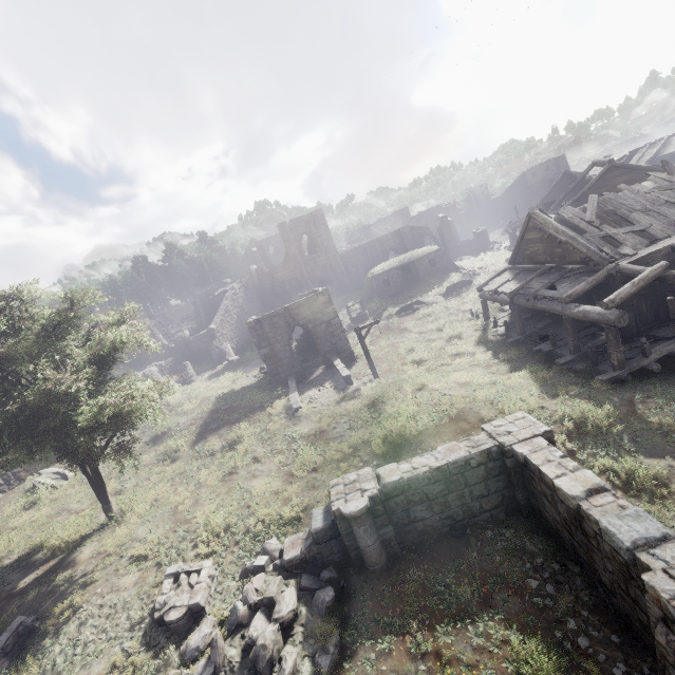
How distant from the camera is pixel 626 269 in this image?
1376 cm

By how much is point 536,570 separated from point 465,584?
5.33 feet

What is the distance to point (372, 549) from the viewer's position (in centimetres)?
862

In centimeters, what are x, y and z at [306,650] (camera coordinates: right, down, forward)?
(-67, 680, 733)

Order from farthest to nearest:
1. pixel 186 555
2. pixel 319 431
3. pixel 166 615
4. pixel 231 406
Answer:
1. pixel 231 406
2. pixel 319 431
3. pixel 186 555
4. pixel 166 615

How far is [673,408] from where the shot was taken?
1057cm

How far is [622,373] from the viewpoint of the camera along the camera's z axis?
12575 millimetres

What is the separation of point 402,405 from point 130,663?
11521 mm

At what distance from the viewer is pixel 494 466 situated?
8956mm

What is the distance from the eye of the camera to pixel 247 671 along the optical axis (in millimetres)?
7255

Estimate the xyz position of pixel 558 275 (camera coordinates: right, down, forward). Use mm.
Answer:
(11041, -3112, 16896)

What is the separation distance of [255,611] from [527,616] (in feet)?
20.2

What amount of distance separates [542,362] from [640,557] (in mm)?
12893

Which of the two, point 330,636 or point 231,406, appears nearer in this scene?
point 330,636

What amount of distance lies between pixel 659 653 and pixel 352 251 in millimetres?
41912

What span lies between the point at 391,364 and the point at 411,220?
55903 millimetres

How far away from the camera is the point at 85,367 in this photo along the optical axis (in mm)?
12567

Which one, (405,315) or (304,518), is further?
(405,315)

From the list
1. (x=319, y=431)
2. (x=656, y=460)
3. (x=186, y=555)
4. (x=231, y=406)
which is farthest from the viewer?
(x=231, y=406)

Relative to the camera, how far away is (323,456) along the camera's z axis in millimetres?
14039

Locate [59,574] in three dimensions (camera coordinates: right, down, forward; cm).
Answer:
(-972, 828, 1182)

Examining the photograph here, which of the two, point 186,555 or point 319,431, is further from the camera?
point 319,431

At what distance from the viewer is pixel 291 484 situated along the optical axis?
13289 millimetres
